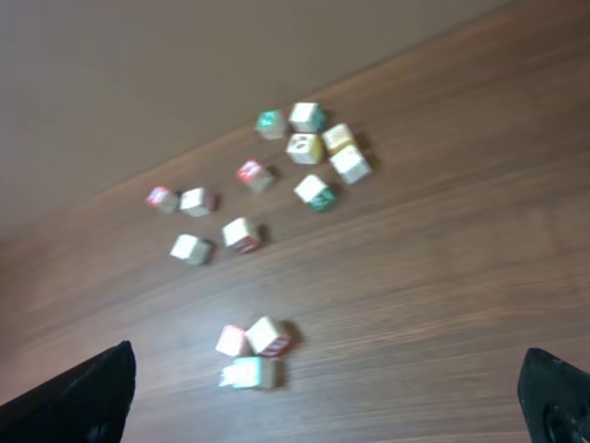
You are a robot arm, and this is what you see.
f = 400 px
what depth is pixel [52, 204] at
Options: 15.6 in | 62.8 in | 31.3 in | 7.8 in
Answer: 31.3 in
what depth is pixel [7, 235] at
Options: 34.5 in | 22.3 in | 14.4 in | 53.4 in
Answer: 34.5 in
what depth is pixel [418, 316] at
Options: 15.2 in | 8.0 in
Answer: 15.2 in
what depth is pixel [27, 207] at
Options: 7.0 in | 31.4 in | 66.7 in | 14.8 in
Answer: 31.4 in
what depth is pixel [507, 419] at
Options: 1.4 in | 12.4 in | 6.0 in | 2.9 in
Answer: 12.4 in
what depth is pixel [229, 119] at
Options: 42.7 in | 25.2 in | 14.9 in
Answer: 25.2 in
